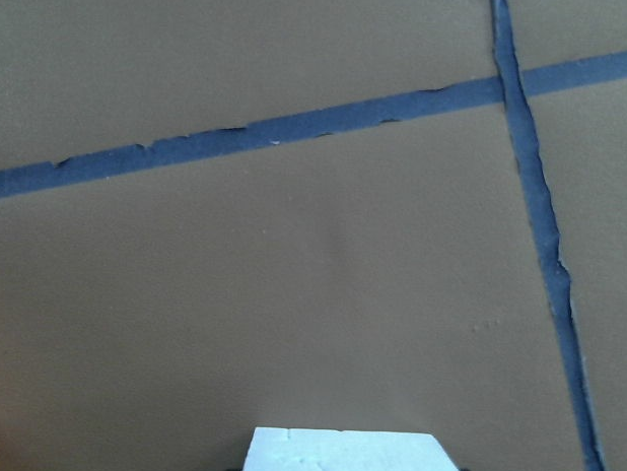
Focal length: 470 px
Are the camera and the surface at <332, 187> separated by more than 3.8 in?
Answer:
Yep
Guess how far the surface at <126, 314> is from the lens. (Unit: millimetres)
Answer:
Approx. 164 mm
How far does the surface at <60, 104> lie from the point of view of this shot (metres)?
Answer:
Approx. 0.168 m
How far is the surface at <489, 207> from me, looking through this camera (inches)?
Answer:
Approx. 6.7 in
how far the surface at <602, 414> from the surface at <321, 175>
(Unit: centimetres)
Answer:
Approx. 13.1 cm
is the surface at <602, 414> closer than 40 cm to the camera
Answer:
Yep
